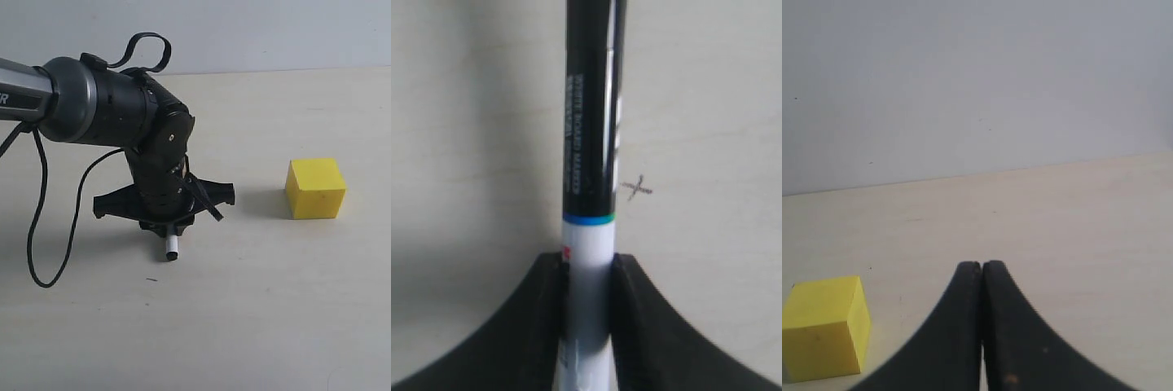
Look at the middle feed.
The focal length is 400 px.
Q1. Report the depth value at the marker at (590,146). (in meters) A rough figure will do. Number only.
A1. 0.10

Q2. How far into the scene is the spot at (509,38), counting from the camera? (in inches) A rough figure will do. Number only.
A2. 5

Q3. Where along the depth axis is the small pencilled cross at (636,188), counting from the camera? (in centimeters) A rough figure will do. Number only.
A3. 13

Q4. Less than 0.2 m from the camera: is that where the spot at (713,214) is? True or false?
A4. true

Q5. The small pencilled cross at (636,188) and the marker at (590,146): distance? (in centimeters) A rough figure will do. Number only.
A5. 4

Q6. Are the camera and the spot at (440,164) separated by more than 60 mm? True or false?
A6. true

